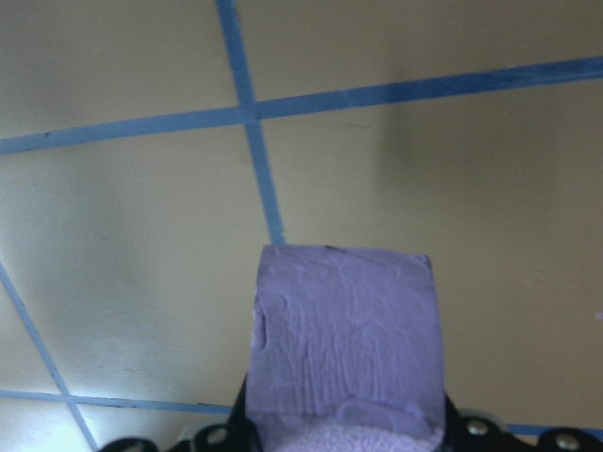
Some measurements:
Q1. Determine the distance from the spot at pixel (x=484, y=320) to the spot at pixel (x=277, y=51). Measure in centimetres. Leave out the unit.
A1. 20.0

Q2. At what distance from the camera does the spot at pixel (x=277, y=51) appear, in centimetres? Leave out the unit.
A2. 22.6

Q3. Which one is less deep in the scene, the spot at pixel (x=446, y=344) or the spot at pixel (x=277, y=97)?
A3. spot at pixel (x=277, y=97)

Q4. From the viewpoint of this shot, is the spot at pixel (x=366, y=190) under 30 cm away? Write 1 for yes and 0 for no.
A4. 1

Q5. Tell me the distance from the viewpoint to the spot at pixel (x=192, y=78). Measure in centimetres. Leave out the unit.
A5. 24.2

